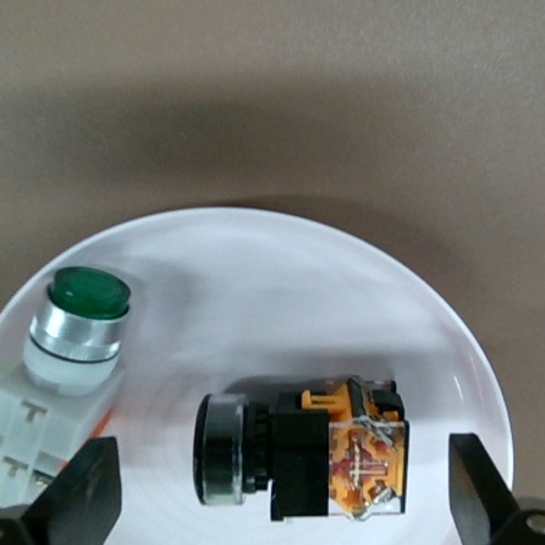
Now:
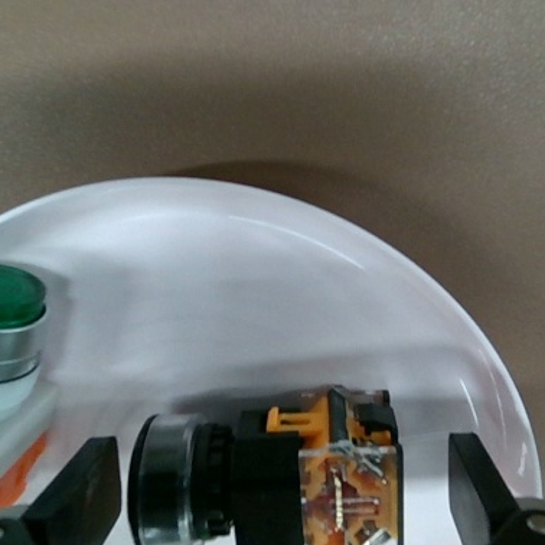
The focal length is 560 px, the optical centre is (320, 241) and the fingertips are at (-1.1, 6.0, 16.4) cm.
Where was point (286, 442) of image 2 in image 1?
[317, 417]
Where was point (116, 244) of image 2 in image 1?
[185, 256]
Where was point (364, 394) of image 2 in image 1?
[375, 383]
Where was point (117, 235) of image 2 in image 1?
[187, 250]
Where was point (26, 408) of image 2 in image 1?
[108, 384]
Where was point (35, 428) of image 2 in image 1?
[109, 402]
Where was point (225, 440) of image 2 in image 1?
[268, 415]
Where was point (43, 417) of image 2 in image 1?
[114, 393]
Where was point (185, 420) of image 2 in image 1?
[235, 398]
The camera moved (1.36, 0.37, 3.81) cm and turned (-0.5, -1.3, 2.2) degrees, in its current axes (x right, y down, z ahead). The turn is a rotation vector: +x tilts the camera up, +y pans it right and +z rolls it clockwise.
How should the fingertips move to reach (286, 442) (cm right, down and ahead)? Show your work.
In image 1: (317, 417)
Lens distortion: small
Corrected for the turn = (317, 417) rotated by (0.5, 1.3, -2.2) degrees = (336, 411)
Disparity in x = 336 − 286 = 50 px
Pixels from centre = 336 − 320 = 16 px
Depth = (focal length × move right − pixels from centre × move ahead) ÷ disparity = (560 × 1.36 − 16 × 3.81) ÷ 50 = (761.6 − 60.96) ÷ 50 = 700.64 ÷ 50 = 14.0 cm
Right of the camera = (x − centre x) × depth ÷ focal length = (286 − 320) × 14.0 ÷ 560 = -0.8 cm
Down from the camera = (y − centre y) × depth ÷ focal length = (442 − 241) × 14.0 ÷ 560 = 5.0 cm
From the fingertips = (right, down, depth) − fingertips = (-0.8, 5.0, 14.0) − (-1.1, 6.0, 16.4) = (0.3, -1.0, -2.4) cm
Between the fingers? maybe
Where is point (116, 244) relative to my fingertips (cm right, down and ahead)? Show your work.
In image 1: (185, 256)
Lens distortion: small
Corrected for the turn = (185, 256) rotated by (0.5, 1.3, -2.2) degrees = (199, 256)
Disparity in x = 199 − 116 = 83 px
Pixels from centre = 199 − 320 = -121 px
Depth = (focal length × move right − pixels from centre × move ahead) ÷ disparity = (560 × 1.36 − (-121) × 3.81) ÷ 83 = (761.6 − (-461.01)) ÷ 83 = 1222.61 ÷ 83 = 14.7 cm
Right of the camera = (x − centre x) × depth ÷ focal length = (116 − 320) × 14.7 ÷ 560 = -5.4 cm
Down from the camera = (y − centre y) × depth ÷ focal length = (244 − 241) × 14.7 ÷ 560 = 0.1 cm
From the fingertips = (right, down, depth) − fingertips = (-5.4, 0.1, 14.7) − (-1.1, 6.0, 16.4) = (-4.3, -5.9, -1.7) cm
Between the fingers? no
